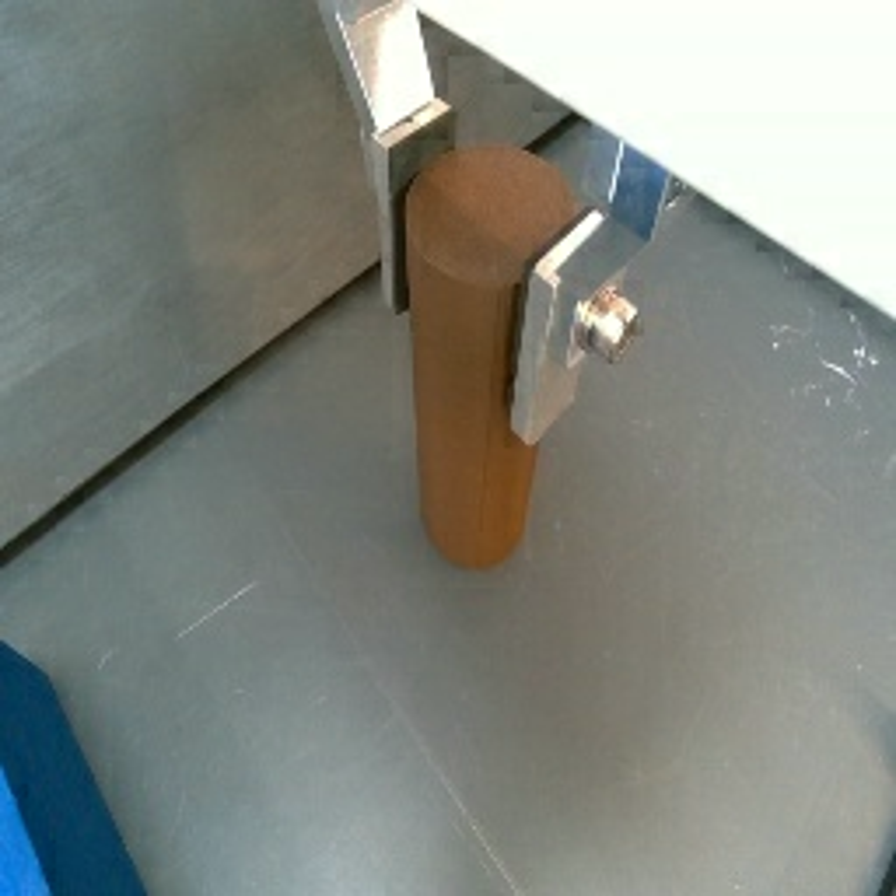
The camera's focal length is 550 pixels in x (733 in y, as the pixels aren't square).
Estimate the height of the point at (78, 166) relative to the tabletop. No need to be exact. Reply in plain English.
It's 7 centimeters up.
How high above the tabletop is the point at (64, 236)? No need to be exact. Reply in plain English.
It's 6 centimeters up.
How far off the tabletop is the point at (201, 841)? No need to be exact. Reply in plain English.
It's 0 centimeters up.
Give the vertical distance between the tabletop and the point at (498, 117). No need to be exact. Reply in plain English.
It's 2 centimeters up.
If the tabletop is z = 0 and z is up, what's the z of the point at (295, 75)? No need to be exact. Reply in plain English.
Its height is 6 centimeters.
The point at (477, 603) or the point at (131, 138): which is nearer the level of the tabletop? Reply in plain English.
The point at (477, 603) is lower.
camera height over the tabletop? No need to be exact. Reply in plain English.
It's 18 centimeters up.
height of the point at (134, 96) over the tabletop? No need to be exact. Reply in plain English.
Its height is 8 centimeters.
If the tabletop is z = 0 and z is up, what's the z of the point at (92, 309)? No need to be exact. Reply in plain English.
Its height is 4 centimeters.
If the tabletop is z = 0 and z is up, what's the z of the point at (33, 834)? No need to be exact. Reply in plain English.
It's 5 centimeters up.
